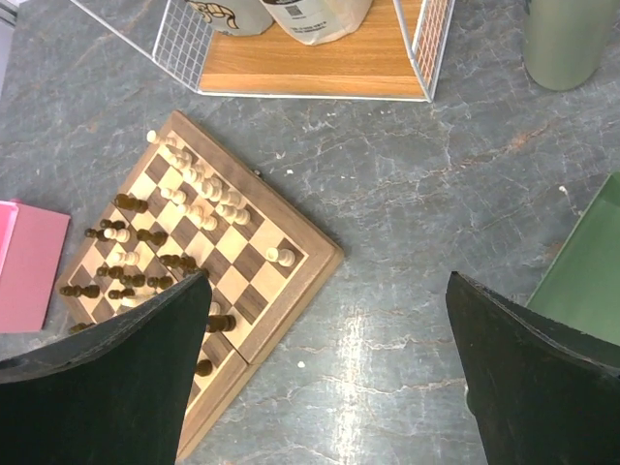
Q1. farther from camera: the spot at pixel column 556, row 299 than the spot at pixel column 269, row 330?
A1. no

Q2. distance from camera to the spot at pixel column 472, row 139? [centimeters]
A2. 37.9 centimeters

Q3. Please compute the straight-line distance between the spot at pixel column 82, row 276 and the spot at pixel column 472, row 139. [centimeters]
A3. 49.0 centimeters

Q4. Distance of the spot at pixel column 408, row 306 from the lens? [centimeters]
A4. 37.9 centimeters

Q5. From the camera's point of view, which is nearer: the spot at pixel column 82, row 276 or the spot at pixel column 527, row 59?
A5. the spot at pixel column 527, row 59

